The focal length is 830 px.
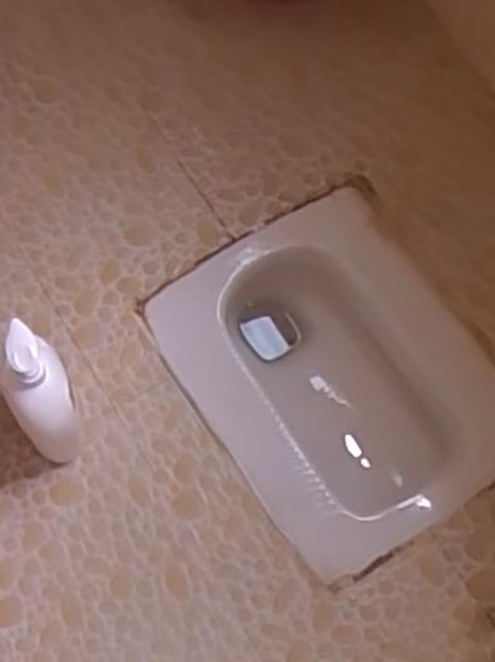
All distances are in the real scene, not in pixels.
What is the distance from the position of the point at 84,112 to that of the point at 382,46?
1.556ft

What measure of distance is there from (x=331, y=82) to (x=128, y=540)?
0.77 meters

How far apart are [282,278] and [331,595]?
0.48m

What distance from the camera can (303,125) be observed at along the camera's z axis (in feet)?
4.36

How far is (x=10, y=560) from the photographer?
3.629 feet

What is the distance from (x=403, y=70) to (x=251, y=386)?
1.800 feet

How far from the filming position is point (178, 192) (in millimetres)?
1296

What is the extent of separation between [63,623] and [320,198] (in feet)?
2.40

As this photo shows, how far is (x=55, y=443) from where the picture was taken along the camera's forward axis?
114.5 centimetres

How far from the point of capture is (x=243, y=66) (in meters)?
1.35

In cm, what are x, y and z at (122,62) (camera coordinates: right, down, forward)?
(-20.1, -42.6, 132.7)

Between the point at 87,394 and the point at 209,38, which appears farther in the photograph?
the point at 209,38

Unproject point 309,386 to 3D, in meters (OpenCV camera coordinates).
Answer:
(0.094, 0.089, 1.335)

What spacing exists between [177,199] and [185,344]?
0.759ft

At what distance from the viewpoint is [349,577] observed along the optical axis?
3.812 ft

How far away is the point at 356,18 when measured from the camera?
1362 mm

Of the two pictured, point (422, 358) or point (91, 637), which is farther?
point (422, 358)

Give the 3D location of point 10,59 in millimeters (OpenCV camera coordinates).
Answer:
(-381, -435, 1314)

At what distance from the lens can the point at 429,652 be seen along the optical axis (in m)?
1.13

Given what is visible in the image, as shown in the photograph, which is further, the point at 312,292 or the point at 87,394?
the point at 312,292

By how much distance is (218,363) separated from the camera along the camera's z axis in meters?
1.23
